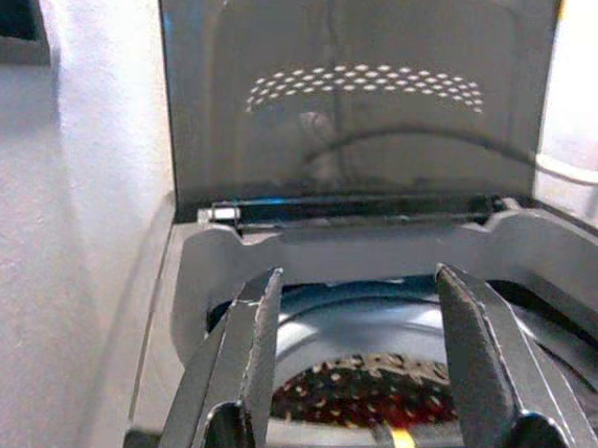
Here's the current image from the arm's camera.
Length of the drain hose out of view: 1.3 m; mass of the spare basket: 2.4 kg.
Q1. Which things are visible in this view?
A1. Gripper fingers, raised dark lid, grey housing, rounded opening, pale wall

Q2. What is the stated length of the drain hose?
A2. The stated length of the drain hose is 1.3 m.

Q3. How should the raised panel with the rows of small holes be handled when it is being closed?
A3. Lower it slowly by its edge.

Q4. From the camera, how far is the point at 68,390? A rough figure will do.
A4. ~50 cm.

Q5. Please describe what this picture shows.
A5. Two dark gripper fingers reach toward the open top of a grey appliance-like machine, with its dark lid raised and a rounded opening containing a red patterned area.

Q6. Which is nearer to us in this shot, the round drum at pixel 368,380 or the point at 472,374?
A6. The point at 472,374.

